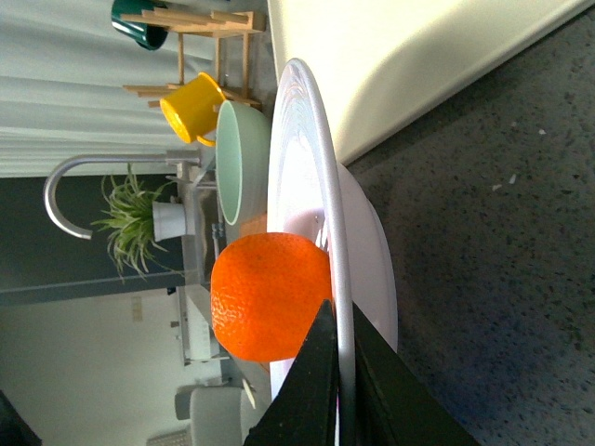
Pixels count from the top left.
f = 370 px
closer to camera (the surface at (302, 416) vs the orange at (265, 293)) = surface at (302, 416)
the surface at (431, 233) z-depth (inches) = 8
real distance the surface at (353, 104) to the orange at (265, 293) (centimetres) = 15
